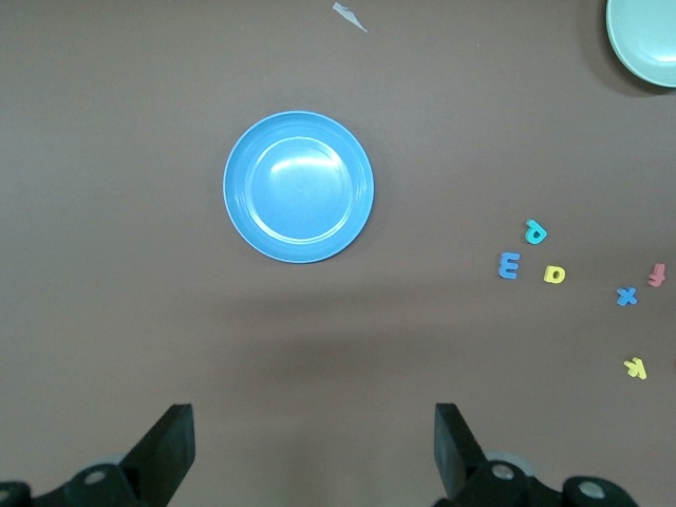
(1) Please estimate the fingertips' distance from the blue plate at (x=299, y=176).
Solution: 42.5 cm
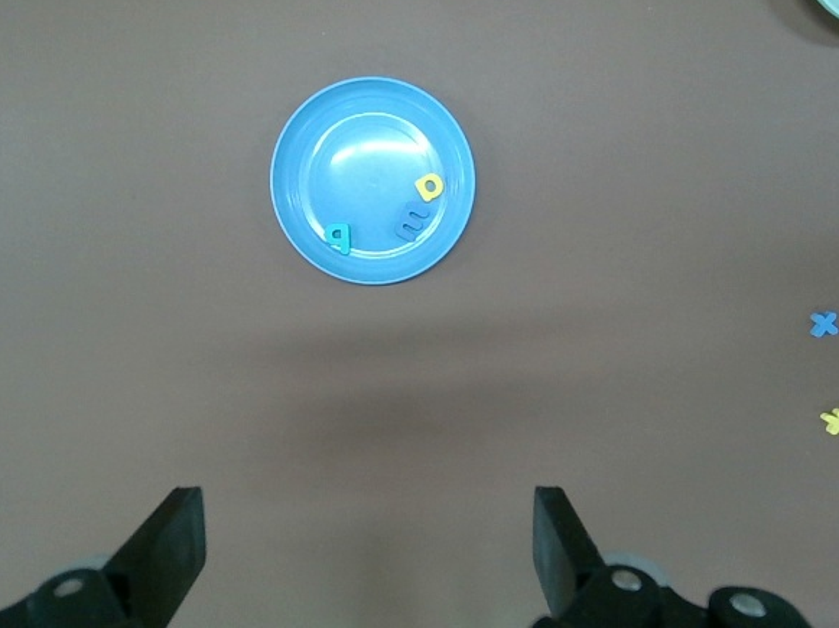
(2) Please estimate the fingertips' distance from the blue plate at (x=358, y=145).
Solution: 43.7 cm
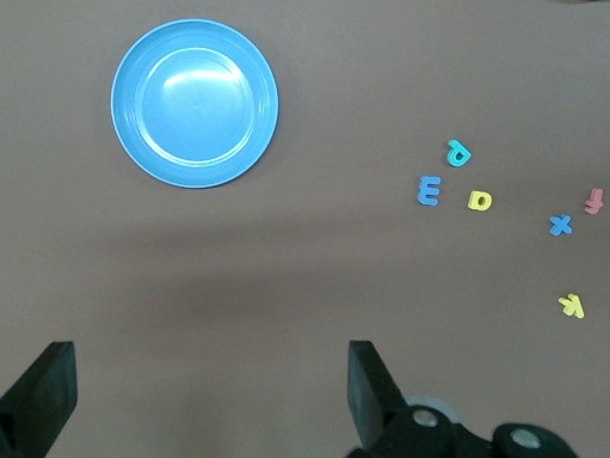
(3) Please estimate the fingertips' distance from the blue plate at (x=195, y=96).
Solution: 43.0 cm
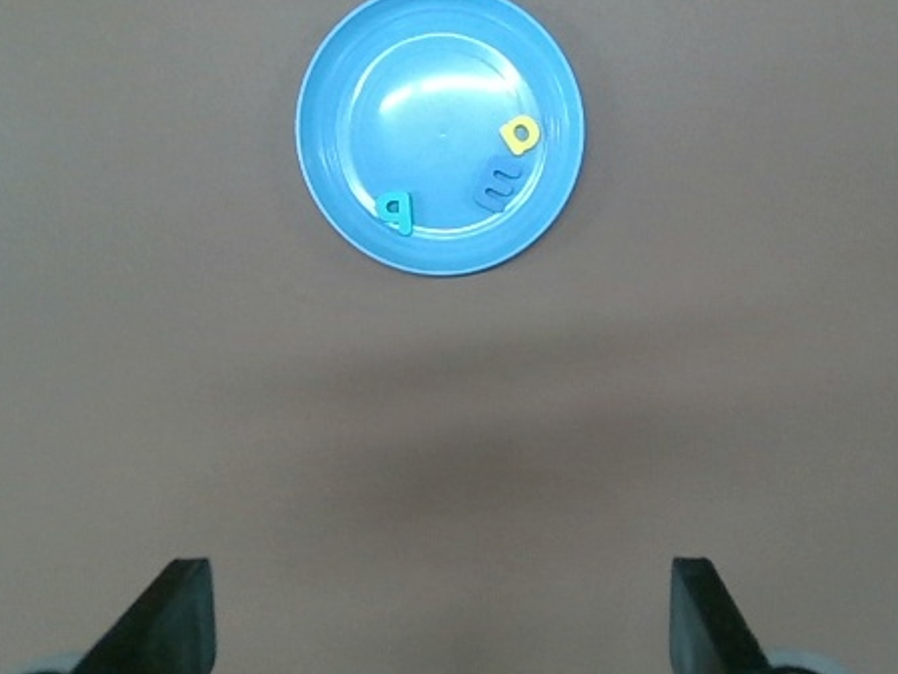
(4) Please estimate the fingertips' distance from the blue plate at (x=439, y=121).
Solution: 42.2 cm
